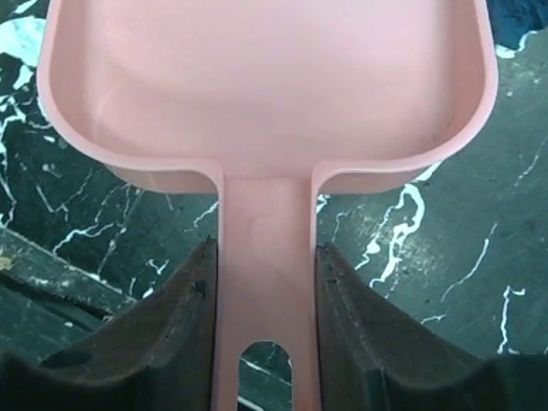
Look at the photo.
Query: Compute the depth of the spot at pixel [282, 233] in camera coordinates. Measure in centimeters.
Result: Somewhere near 14.5 centimeters.
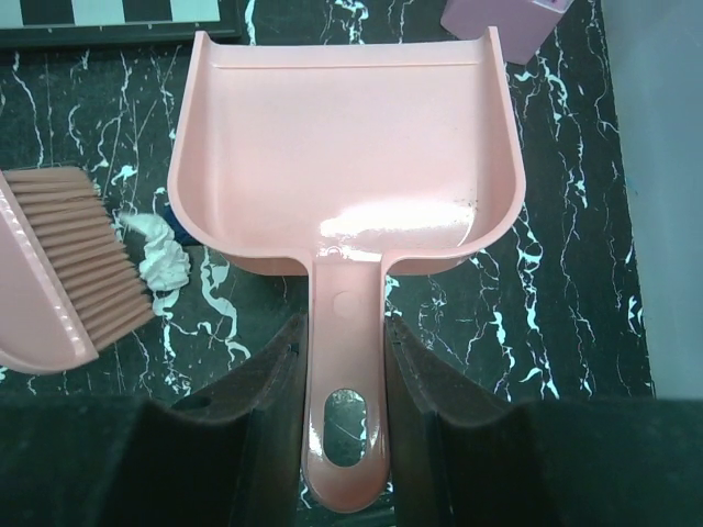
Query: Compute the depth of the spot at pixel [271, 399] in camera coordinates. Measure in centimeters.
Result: Somewhere near 7.7 centimeters.
